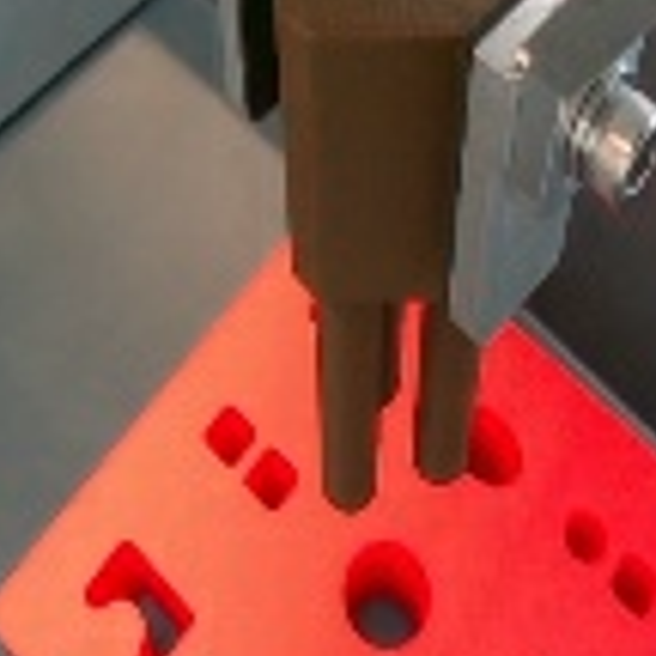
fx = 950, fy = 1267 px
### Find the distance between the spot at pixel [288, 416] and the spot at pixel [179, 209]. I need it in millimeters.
147mm

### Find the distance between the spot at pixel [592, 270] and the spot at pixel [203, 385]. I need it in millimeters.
200mm

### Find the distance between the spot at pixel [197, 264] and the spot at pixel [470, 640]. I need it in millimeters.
221mm

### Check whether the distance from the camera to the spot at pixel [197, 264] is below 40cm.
Nope

